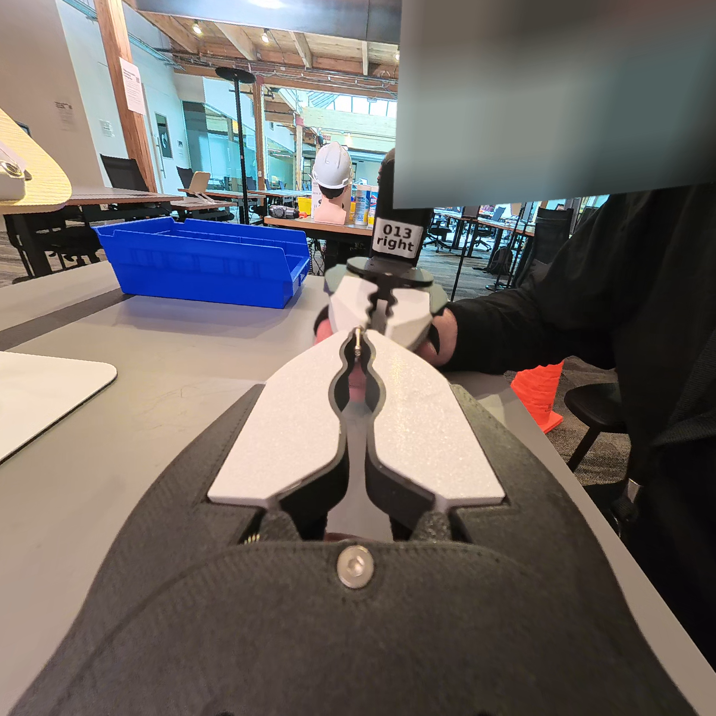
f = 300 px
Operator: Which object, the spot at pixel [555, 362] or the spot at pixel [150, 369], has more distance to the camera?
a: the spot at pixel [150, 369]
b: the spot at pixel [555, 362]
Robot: b
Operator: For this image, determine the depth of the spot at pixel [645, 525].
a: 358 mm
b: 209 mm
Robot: b
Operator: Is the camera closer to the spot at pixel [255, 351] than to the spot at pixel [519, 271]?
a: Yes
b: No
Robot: a
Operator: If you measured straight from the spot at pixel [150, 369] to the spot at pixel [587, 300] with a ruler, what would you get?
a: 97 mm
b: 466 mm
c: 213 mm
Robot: b
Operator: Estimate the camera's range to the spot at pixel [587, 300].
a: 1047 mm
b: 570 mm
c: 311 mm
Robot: c
